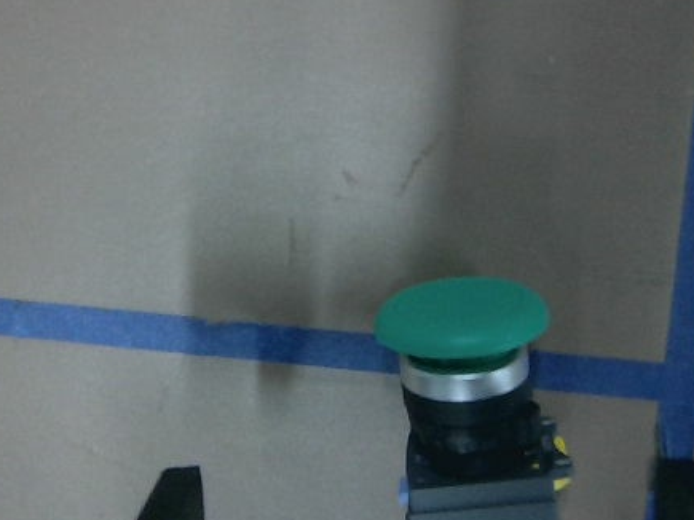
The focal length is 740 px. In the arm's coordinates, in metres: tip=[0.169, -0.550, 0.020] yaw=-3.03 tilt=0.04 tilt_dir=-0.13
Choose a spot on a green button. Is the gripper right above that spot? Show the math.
Green button: pixel (473, 316)
Spot straight below the gripper: (421, 462)
Gap right in the image ≈ 0.012 m
Gap up in the image ≈ 0.034 m
Image right, in the arm's axes = (cos(yaw), sin(yaw)) = (cos(-3.03), sin(-3.03)) = (-0.994, -0.111)
Image up, in the arm's axes = (-sin(yaw), cos(yaw)) = (0.111, -0.994)
Move = gap right × image right + gap up × image up = 0.012 × (-0.994, -0.111) + 0.034 × (0.111, -0.994) = (-0.008, -0.035) m
New position = tip + move = (0.169, -0.550) + (-0.008, -0.035) = (0.161, -0.585) m
Length of the move = √((-0.008)² + (-0.035)²) = 0.036 m
Lined up (within 0.02 m)? 0.036 ≥ 0.02, so no
